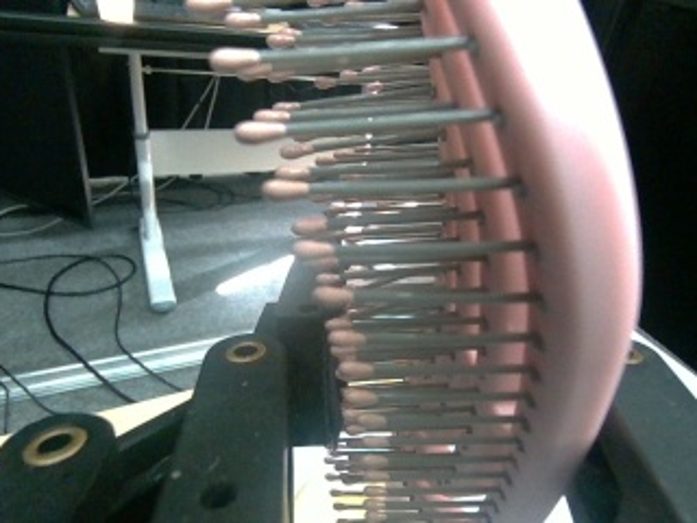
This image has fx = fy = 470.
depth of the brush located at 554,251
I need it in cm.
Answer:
5.1
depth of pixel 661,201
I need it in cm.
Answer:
109.4
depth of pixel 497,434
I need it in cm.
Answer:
6.8
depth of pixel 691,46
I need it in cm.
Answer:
100.3
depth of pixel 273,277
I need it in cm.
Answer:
158.3
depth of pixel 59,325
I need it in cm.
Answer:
127.8
